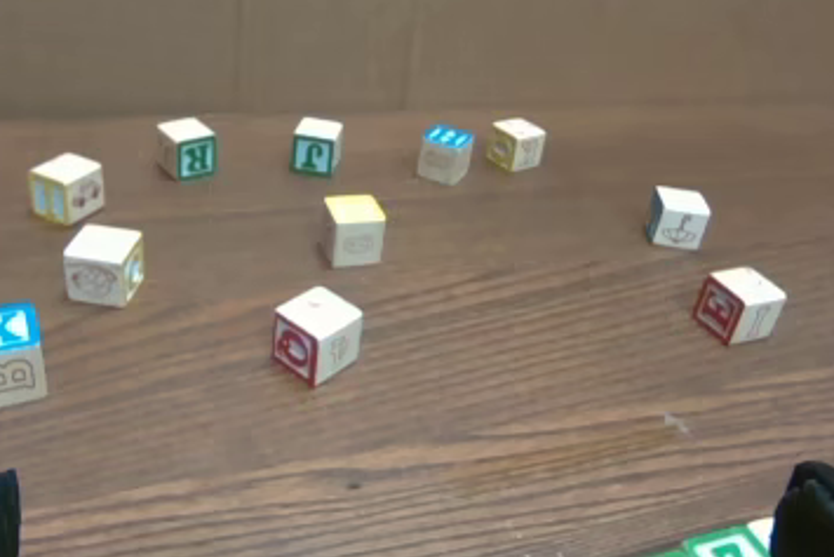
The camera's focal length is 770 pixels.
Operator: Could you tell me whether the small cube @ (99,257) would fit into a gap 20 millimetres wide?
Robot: No
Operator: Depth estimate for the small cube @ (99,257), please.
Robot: Approx. 376 millimetres
